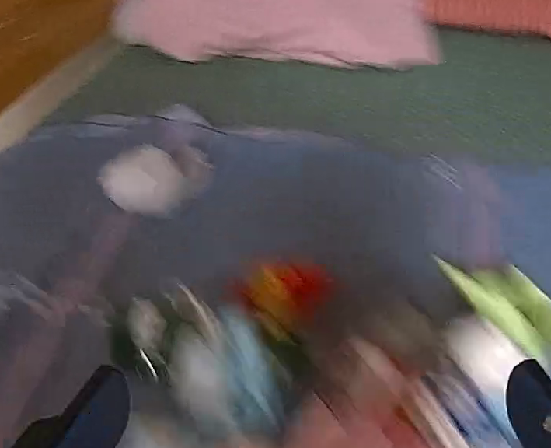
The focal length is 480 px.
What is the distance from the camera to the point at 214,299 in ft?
1.213

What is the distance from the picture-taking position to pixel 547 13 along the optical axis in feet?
2.491

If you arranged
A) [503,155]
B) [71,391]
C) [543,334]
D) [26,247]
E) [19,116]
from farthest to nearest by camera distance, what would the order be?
[19,116]
[503,155]
[26,247]
[71,391]
[543,334]

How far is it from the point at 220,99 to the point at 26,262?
1.126ft

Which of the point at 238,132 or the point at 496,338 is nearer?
the point at 496,338

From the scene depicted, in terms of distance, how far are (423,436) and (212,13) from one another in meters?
0.698

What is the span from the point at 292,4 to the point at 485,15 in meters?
0.388

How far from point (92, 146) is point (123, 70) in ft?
0.848

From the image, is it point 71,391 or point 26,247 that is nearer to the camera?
point 71,391

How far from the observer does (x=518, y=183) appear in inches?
17.84

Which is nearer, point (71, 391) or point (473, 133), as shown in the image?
point (71, 391)

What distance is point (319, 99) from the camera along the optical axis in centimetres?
61.3

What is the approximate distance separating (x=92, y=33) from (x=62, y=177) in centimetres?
47.4

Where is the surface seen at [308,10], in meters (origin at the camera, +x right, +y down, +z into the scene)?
(0.046, -0.333, 0.694)

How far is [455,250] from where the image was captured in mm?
389

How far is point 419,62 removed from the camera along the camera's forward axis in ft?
2.283

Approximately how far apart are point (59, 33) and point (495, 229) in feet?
2.532

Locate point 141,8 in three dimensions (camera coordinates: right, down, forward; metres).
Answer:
(-0.255, -0.398, 0.806)

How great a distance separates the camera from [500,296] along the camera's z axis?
0.310m

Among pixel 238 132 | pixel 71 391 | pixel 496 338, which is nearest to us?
pixel 496 338

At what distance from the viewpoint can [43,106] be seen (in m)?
0.719

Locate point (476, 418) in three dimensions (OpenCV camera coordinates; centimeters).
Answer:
(9.7, 9.6, 20.5)

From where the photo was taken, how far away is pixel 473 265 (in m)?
0.373
